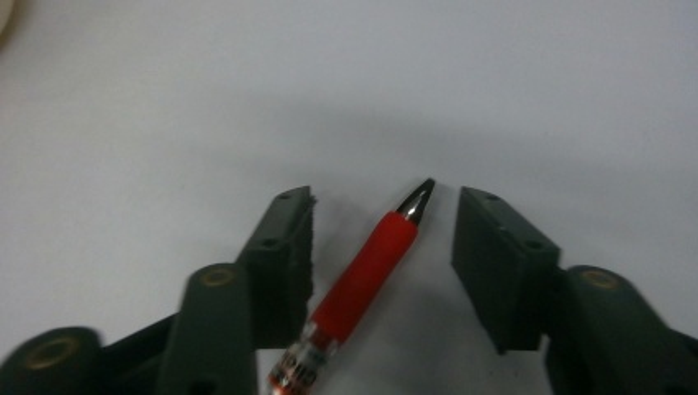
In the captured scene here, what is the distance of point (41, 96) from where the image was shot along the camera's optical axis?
14.4 centimetres

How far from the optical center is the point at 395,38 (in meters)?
0.14

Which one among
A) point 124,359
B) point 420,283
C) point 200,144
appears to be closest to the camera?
point 124,359

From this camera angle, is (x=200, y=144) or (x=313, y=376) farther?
(x=200, y=144)

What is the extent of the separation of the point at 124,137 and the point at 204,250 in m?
0.06

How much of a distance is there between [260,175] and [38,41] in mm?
122

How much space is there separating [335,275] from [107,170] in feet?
0.30

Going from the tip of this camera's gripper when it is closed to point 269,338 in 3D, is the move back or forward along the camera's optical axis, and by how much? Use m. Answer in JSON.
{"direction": "back", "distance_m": 0.038}

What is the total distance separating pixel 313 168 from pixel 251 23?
0.240ft

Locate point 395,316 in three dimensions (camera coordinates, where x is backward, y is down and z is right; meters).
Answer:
(-0.109, 0.036, 0.014)

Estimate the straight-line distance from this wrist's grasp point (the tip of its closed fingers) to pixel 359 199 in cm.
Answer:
1.2

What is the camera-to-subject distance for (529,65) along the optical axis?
13.5 centimetres

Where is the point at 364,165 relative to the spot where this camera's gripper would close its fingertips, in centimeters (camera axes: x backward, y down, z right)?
(-1.3, -1.8, -0.3)

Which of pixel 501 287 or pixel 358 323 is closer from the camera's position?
pixel 501 287

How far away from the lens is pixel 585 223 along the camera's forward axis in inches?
4.50

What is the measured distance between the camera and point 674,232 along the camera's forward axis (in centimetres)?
11.2

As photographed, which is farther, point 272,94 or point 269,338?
point 272,94

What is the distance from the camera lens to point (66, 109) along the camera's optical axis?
0.14m

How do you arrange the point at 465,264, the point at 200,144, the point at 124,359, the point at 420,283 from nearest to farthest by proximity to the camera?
the point at 124,359
the point at 465,264
the point at 420,283
the point at 200,144

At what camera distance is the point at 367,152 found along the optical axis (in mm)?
127

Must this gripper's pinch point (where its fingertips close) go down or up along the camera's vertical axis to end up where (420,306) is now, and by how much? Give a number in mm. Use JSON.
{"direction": "down", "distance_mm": 27}

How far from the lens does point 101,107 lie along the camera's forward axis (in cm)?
14.0

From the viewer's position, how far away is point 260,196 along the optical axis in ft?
0.41

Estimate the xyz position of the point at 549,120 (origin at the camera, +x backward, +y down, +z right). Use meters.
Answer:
(-0.127, -0.027, 0.071)

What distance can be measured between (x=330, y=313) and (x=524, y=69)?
0.371ft

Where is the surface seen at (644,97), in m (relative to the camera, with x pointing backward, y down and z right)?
(-0.128, -0.036, 0.106)

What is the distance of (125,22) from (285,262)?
14.9 cm
